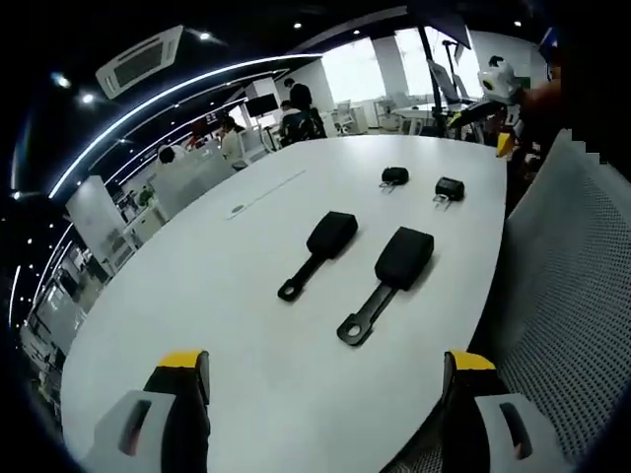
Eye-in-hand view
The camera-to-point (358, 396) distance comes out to 0.151 metres.
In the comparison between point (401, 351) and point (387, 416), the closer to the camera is point (387, 416).
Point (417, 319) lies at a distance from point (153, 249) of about 0.850 metres.
